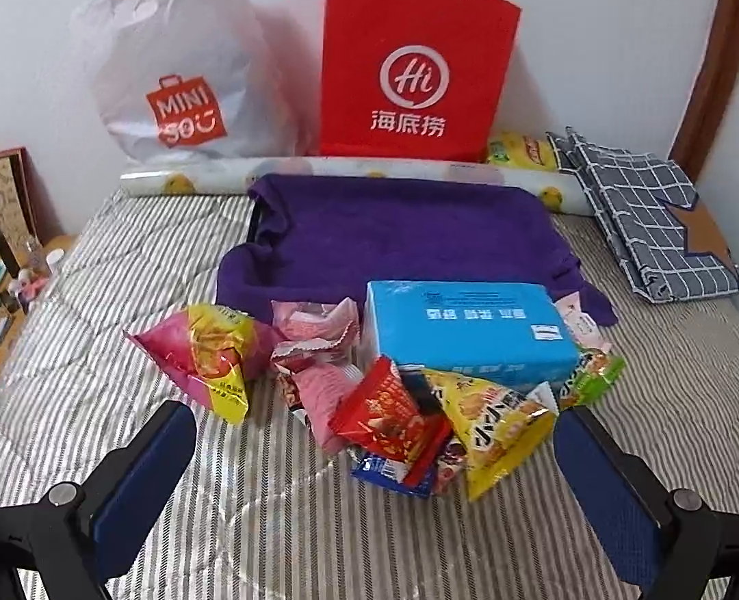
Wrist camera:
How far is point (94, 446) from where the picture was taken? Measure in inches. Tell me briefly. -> 9.9 in, roughly.
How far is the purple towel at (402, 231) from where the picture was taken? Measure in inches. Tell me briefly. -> 18.7 in, roughly.
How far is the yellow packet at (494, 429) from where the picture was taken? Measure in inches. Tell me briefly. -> 8.9 in, roughly.
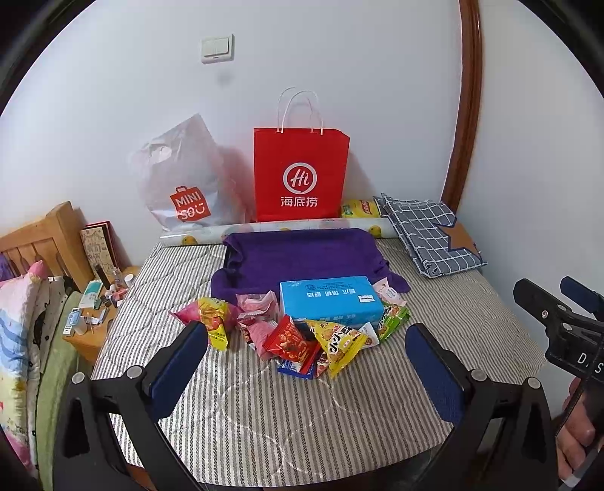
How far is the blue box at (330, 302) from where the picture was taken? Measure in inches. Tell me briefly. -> 13.7 in, roughly.
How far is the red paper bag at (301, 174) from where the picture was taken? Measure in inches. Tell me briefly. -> 21.9 in, roughly.
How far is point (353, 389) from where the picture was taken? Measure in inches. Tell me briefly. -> 11.2 in, roughly.
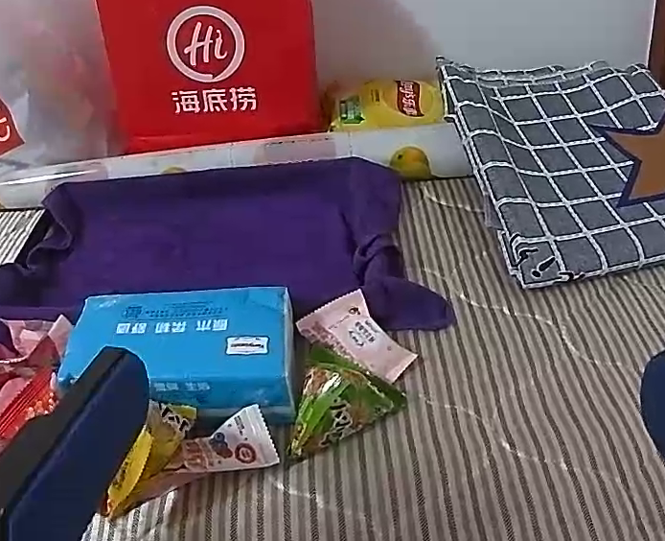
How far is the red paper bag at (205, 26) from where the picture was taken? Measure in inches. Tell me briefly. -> 21.9 in, roughly.
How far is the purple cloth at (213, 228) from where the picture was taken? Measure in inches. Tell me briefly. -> 22.5 in, roughly.
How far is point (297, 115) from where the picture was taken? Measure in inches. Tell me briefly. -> 24.5 in, roughly.
